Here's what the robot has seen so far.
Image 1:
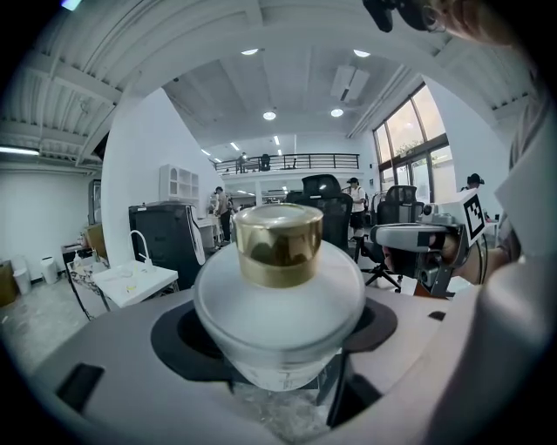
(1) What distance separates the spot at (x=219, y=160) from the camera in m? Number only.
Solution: 6.47
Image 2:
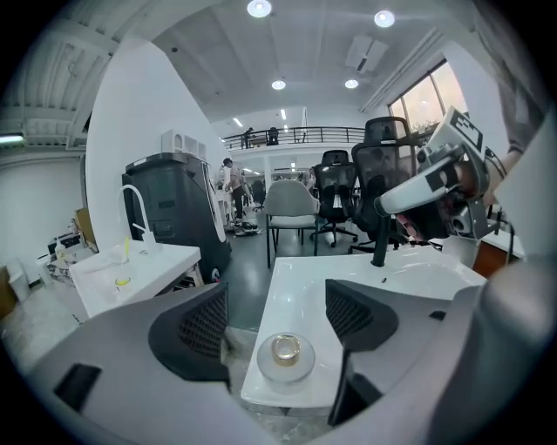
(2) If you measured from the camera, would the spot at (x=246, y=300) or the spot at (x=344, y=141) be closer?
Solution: spot at (x=246, y=300)
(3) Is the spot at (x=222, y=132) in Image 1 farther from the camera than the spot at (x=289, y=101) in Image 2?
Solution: yes
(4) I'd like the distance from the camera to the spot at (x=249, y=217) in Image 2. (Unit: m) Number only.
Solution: 3.48
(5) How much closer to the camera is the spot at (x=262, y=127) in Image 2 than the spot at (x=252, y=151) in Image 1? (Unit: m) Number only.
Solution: 0.82
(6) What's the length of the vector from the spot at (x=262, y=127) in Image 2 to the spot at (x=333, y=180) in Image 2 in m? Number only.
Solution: 5.79
